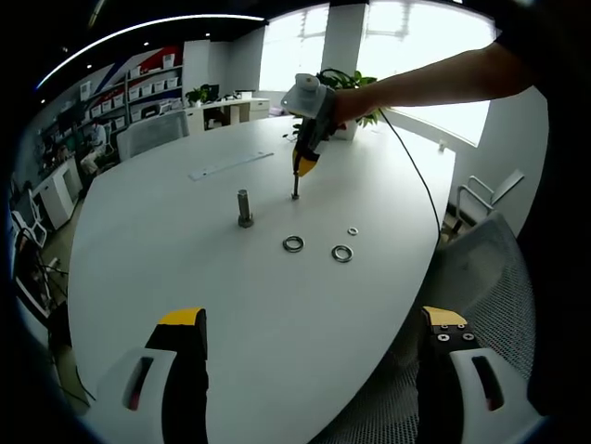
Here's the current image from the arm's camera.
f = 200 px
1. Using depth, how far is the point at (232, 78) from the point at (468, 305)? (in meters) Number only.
5.446
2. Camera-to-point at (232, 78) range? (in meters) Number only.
3.747
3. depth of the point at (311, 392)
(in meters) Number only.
0.149
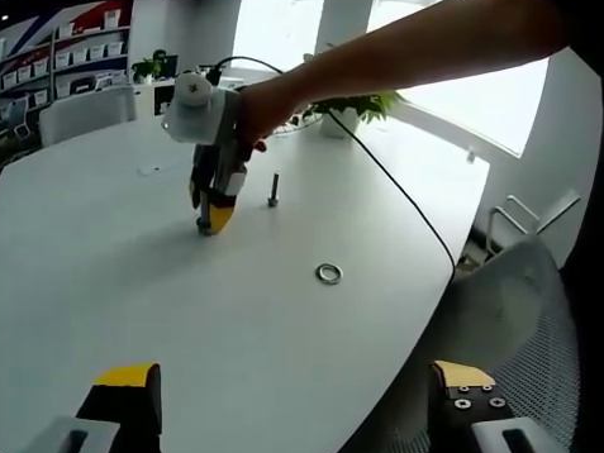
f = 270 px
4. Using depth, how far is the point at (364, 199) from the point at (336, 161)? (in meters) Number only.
0.217
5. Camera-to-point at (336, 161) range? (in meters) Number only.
0.719
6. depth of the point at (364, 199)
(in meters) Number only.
0.543
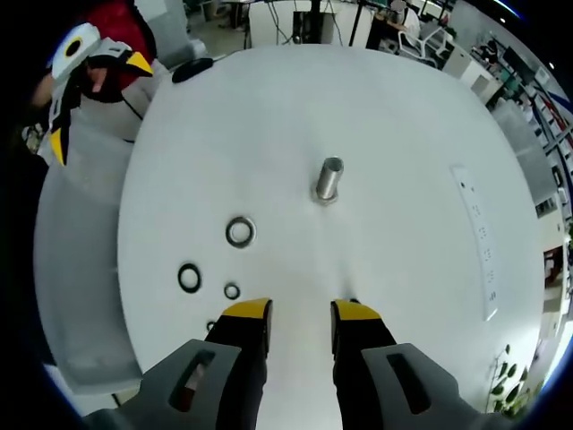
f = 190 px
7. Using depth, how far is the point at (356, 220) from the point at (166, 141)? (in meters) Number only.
0.314
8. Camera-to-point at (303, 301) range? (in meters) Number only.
0.184
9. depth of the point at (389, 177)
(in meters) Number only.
0.228
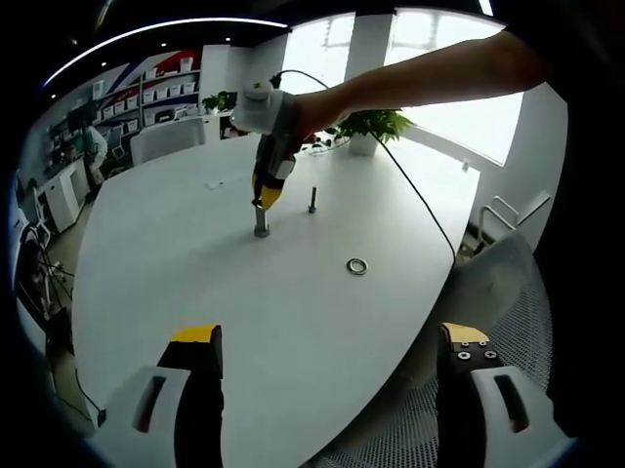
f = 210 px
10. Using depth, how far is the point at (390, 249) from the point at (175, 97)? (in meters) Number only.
4.913
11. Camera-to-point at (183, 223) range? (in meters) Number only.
0.361
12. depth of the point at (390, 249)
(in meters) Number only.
0.379
